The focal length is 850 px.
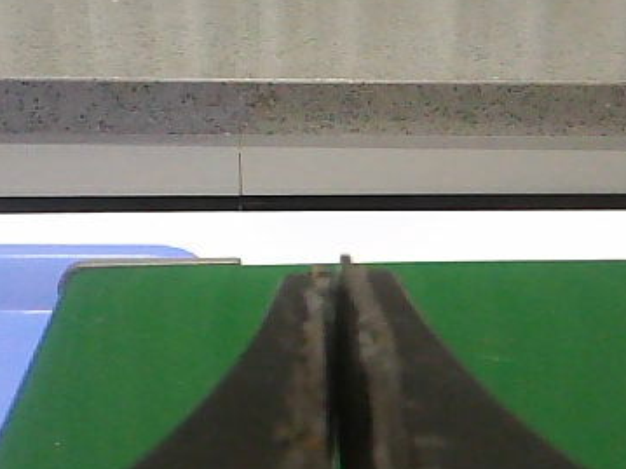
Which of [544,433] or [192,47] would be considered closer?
[544,433]

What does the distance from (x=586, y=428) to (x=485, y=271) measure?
0.099 meters

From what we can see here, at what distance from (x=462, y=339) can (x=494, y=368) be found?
0.065 feet

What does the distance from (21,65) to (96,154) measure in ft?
0.250

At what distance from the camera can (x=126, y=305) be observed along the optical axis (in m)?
0.367

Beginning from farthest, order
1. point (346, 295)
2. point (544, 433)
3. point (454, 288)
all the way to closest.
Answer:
1. point (454, 288)
2. point (544, 433)
3. point (346, 295)

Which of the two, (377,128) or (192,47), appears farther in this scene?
(192,47)

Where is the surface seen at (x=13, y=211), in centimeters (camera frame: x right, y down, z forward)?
(-20.4, -1.6, 59.2)

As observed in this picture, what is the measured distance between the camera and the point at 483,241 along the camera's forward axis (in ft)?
1.802

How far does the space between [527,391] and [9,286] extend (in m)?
0.287

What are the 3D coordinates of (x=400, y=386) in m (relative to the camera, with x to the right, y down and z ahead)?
(0.008, 0.014, 0.085)

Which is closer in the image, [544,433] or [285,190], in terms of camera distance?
[544,433]

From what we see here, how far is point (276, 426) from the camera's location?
3.10 inches

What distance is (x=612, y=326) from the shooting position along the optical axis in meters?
0.354

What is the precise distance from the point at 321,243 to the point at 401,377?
461 mm

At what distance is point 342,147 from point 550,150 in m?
0.142

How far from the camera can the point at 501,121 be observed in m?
0.562

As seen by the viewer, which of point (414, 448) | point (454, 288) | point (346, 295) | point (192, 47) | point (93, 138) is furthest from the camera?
point (192, 47)

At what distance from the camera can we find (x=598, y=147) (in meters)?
0.576

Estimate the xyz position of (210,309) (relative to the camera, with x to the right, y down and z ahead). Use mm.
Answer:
(-43, 31, 364)

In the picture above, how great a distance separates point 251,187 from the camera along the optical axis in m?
0.589

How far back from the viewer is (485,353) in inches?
13.37

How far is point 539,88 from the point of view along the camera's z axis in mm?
549
